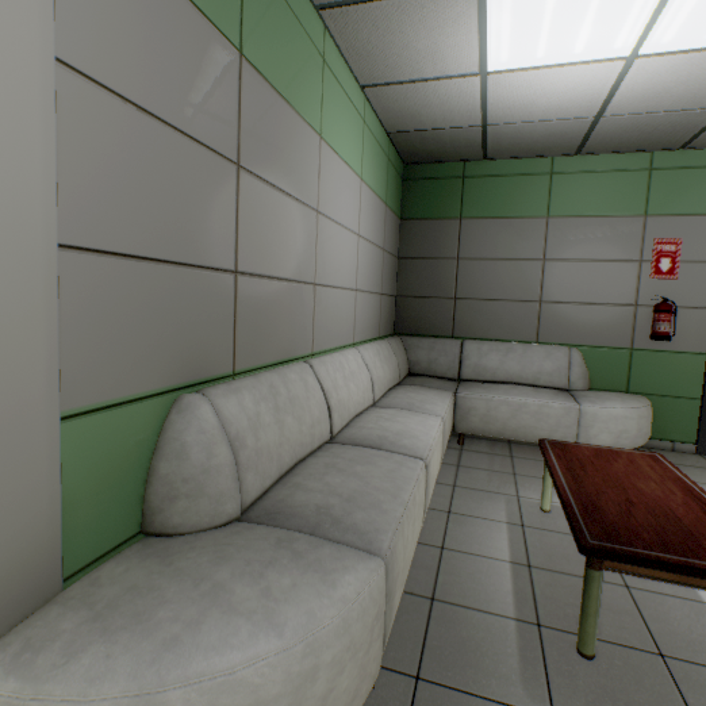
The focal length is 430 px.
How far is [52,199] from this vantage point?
45.2 inches

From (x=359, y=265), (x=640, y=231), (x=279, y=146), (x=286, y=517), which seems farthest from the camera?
(x=640, y=231)

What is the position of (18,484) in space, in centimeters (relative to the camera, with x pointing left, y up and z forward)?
(88, -34, 113)

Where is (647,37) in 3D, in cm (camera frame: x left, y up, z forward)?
(-192, 207, 281)

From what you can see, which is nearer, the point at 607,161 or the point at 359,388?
the point at 359,388

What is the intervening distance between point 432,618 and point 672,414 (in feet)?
14.2

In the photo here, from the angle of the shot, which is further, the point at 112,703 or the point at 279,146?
the point at 279,146

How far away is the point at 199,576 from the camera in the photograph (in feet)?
4.27

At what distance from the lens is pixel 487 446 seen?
15.6 ft

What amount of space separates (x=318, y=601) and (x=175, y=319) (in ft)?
3.68

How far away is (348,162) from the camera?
3491mm

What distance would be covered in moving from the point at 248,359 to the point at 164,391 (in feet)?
2.02

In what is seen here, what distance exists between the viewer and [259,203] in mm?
2219

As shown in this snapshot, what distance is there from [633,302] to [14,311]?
5.60m

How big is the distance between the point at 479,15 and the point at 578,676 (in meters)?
3.54

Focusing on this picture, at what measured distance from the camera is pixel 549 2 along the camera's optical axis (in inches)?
98.4

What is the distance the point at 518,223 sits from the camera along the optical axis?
520 cm

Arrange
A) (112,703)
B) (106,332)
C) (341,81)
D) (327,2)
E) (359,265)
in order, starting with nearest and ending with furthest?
(112,703) < (106,332) < (327,2) < (341,81) < (359,265)

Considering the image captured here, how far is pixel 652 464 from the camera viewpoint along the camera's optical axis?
2.85 metres

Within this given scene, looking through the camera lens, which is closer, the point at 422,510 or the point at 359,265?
the point at 422,510

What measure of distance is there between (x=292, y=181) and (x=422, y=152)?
120 inches

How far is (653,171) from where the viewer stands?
4.75m

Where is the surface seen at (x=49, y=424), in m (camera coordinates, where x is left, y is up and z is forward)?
(0.84, -0.20, 1.20)
